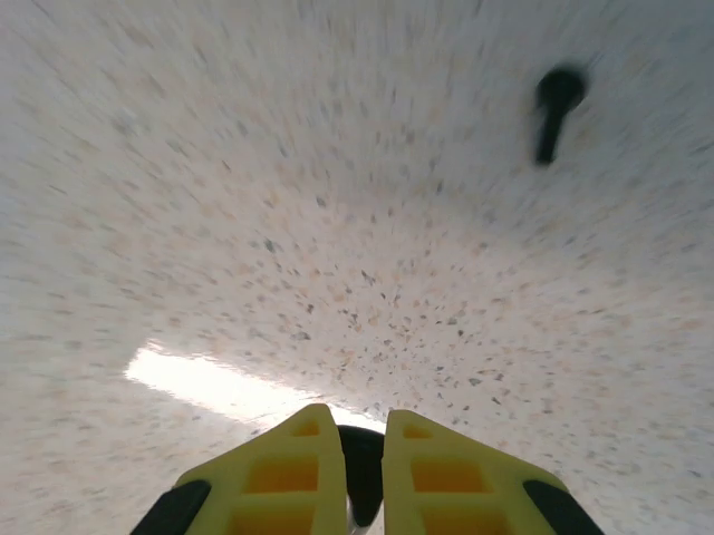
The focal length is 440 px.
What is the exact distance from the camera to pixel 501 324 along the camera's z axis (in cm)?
17.0

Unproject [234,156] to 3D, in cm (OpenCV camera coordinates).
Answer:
(-4.7, -4.4, 16.6)

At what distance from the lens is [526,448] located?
17.7 cm

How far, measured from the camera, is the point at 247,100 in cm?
16.2

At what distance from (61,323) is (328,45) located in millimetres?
157

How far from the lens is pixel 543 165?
0.159 metres

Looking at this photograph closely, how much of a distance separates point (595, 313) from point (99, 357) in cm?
20.2

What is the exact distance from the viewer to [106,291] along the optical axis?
0.179 meters

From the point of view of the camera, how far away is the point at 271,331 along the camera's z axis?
0.177 meters

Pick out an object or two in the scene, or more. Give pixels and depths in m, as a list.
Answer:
- black earbud (362, 474): 0.092 m

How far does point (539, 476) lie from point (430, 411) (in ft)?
0.384

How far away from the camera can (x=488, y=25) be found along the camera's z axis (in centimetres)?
15.2

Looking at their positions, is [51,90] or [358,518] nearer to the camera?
[358,518]

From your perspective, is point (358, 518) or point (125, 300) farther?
point (125, 300)

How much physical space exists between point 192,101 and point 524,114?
0.123 m

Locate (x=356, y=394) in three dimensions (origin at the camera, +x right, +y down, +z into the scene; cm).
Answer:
(-0.1, 5.0, 17.9)

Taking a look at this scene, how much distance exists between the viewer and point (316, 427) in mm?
82

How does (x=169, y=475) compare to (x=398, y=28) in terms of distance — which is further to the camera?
(x=169, y=475)
